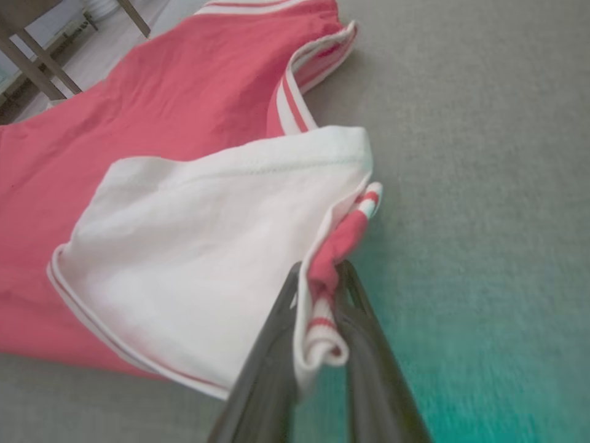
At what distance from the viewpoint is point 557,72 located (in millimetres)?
136

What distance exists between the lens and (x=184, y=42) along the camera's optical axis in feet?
0.81

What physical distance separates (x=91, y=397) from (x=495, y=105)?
23.6 centimetres

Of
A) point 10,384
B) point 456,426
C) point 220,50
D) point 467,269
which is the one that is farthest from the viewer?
point 220,50

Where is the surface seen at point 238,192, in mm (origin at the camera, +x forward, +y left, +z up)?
(126, 23, 11)

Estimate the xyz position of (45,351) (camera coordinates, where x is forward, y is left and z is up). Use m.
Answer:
(0.151, 0.124, -0.065)

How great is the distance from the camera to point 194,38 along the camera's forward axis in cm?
24.7

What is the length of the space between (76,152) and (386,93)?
0.24 meters

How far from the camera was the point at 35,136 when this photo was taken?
11.93 inches

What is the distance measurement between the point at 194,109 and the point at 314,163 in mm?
131

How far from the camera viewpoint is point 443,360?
94mm

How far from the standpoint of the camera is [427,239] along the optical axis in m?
0.12

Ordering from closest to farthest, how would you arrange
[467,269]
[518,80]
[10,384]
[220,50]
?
[467,269], [518,80], [10,384], [220,50]

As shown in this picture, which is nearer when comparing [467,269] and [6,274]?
[467,269]

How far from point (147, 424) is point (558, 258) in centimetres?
17.4

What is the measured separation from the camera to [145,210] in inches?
5.29

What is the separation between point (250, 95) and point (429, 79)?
0.10 meters

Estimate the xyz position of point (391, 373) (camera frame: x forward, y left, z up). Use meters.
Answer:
(0.058, -0.020, -0.031)

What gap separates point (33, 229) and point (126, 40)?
2.41 metres

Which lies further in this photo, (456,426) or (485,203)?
(485,203)

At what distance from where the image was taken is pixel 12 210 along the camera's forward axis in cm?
24.3

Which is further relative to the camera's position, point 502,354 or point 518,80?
point 518,80

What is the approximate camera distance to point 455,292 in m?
0.10
